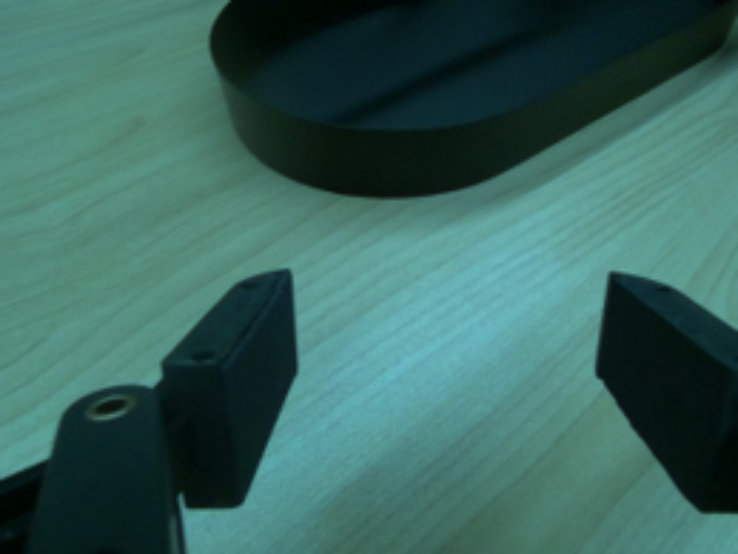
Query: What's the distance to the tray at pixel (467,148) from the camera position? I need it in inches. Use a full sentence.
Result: From the look of it, the tray at pixel (467,148) is 7.0 inches from the camera.
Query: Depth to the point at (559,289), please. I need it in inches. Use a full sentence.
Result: Relative to the camera, the point at (559,289) sits at a depth of 6.3 inches.
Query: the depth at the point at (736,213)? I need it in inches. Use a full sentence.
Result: The distance between the camera and the point at (736,213) comes out to 6.9 inches.
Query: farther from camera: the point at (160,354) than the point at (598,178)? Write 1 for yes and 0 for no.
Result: 0
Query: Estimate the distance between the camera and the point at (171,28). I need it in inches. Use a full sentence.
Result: The camera sees the point at (171,28) at a depth of 11.2 inches.
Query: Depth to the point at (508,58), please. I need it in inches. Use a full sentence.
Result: Looking through the camera, the point at (508,58) is about 9.7 inches away.
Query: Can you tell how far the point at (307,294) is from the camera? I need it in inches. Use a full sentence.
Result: The point at (307,294) lies at roughly 6.5 inches from the camera.
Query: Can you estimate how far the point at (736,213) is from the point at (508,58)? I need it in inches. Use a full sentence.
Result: The distance from the point at (508,58) to the point at (736,213) is 5.1 inches.
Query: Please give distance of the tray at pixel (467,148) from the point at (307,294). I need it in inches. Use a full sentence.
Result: The distance of the tray at pixel (467,148) from the point at (307,294) is about 3.0 inches.
